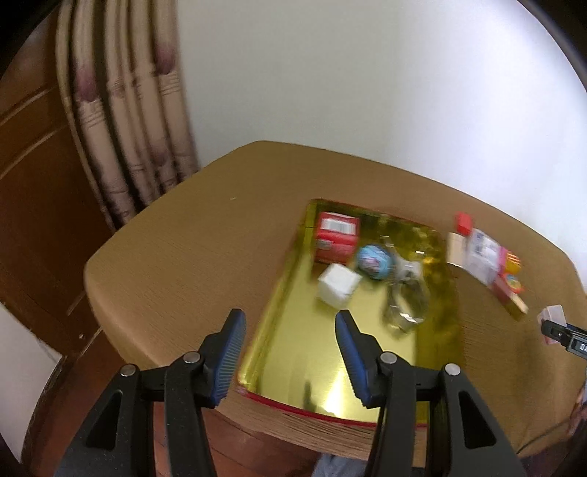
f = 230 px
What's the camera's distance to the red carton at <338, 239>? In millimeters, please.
Approximately 228 millimeters.
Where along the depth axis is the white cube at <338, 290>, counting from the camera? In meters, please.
Approximately 0.204 meters.
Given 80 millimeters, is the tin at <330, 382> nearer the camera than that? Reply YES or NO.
NO.
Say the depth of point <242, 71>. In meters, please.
Approximately 0.483 meters.
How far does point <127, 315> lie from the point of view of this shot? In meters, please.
Approximately 0.211 meters.
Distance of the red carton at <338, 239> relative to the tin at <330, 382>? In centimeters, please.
Approximately 13.9 centimeters.
